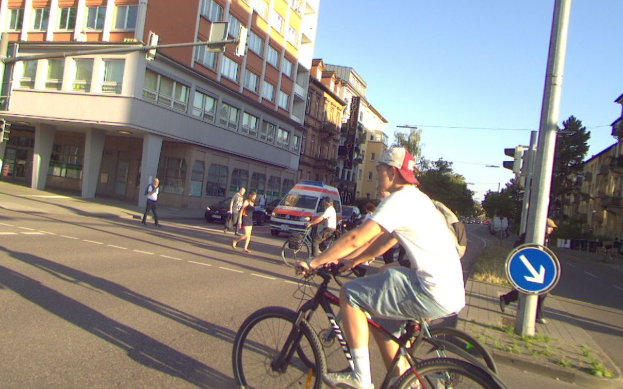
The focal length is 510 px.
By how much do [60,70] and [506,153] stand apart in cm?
2493

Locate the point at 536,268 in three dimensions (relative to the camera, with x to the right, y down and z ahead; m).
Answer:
(3.07, 0.98, 7.42)

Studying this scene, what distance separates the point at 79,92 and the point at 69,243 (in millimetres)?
18767

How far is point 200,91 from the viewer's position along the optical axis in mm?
31052

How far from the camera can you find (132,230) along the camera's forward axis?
50.9 feet

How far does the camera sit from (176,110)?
28.7 metres

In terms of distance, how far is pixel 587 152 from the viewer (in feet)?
214

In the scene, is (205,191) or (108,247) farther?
(205,191)

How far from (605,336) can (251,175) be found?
3274 cm

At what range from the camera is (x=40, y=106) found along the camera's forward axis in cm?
2701

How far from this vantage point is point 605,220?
63454mm

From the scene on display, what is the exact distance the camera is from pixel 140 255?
32.5 feet

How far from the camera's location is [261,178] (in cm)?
4318

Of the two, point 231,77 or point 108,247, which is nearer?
point 108,247

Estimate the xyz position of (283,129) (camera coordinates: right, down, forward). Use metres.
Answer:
(-2.61, -5.49, 44.27)

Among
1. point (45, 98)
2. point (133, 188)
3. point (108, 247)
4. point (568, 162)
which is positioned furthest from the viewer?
point (568, 162)

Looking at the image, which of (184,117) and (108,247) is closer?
(108,247)

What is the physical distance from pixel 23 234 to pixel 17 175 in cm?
3276

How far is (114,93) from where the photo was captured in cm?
2556

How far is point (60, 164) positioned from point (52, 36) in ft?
34.6

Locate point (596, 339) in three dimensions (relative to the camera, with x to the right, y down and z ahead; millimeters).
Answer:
(4471, 2206, 8643)

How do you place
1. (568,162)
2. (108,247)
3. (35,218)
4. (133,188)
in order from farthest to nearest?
(568,162) > (133,188) > (35,218) > (108,247)

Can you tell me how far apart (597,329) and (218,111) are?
2722cm
